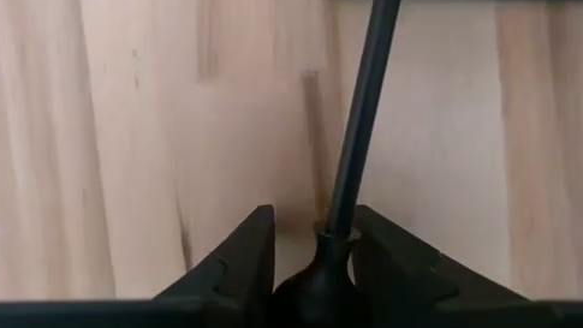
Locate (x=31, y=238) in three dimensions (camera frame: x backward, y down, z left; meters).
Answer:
(-0.097, 0.019, 0.067)

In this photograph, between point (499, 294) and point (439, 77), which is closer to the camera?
point (499, 294)

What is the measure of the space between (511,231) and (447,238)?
15 mm

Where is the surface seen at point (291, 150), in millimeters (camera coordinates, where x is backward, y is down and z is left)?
(-92, -3, 0)

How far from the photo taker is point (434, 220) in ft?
0.310

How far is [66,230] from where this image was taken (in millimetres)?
97

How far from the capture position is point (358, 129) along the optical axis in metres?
0.080

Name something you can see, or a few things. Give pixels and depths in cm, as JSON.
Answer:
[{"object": "black holder", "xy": [355, 143], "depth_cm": 8.1}]

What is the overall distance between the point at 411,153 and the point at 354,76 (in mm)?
23

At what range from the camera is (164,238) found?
0.320ft

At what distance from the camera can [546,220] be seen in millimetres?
95

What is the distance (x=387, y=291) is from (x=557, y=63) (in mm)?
66

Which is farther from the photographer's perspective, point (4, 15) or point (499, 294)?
point (4, 15)

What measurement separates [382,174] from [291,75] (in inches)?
1.26

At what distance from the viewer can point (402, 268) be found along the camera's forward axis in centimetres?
7.1

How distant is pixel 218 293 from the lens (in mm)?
60

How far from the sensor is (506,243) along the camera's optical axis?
95mm

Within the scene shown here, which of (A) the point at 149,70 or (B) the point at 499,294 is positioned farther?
(A) the point at 149,70
